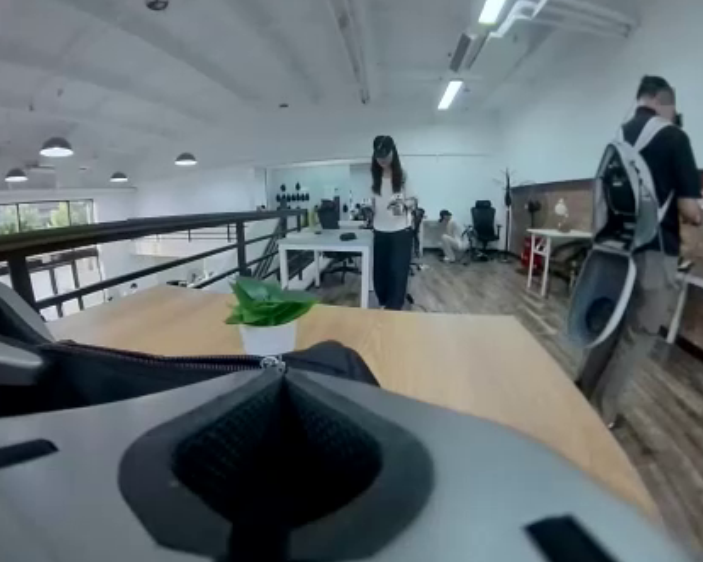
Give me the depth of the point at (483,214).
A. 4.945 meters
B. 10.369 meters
A. 4.945 meters
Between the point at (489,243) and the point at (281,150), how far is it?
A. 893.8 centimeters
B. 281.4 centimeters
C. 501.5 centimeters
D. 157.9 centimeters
C. 501.5 centimeters
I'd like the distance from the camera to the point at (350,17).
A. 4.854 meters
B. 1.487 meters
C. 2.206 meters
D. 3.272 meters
C. 2.206 meters
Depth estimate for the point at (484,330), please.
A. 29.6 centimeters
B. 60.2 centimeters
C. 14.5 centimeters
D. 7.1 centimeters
B. 60.2 centimeters
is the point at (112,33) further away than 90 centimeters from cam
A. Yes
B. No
A. Yes
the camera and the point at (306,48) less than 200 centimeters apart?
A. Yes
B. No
B. No
